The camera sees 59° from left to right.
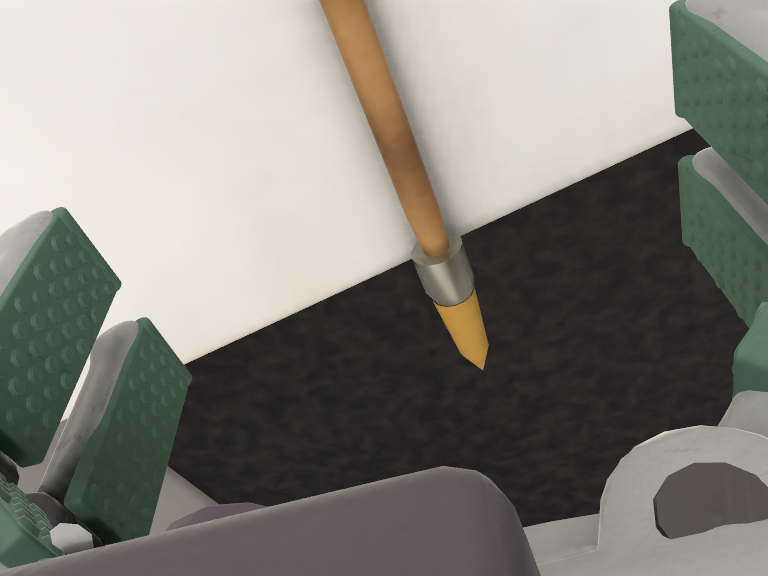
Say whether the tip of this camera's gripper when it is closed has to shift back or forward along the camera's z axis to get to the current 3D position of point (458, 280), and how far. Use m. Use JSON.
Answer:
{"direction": "forward", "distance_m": 0.066}

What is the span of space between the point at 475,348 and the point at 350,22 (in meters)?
0.11

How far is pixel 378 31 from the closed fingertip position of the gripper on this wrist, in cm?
6.1

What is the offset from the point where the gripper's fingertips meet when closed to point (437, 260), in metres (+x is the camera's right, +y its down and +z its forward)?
(0.015, 0.005, 0.062)

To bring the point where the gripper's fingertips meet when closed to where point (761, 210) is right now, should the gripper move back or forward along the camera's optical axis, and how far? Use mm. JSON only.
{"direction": "back", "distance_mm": 25}

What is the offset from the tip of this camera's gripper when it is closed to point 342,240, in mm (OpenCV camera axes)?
(-13, -2, 74)

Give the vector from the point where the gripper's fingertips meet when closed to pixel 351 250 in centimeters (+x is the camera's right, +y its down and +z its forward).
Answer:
(-1.1, 0.1, 7.7)

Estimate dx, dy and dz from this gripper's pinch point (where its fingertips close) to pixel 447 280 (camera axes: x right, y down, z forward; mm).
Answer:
(18, 11, 65)

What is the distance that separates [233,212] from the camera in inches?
7.93

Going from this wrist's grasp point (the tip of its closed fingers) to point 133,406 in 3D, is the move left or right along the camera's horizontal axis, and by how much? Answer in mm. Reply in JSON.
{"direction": "left", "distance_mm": 50}

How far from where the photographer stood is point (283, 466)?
1.70m

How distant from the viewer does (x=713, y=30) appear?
99 millimetres

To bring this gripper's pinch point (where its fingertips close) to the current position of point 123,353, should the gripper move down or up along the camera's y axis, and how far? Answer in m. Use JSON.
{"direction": "down", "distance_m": 0.026}

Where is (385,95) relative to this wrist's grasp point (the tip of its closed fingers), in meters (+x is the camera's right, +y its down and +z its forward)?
(0.000, -0.034, 0.032)

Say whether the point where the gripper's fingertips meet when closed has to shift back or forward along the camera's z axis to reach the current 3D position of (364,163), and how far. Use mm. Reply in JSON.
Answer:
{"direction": "forward", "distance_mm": 57}

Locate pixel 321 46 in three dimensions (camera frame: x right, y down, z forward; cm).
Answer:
(-1.6, -6.1, 17.1)

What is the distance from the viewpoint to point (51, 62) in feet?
0.56

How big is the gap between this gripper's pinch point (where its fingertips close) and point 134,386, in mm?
60
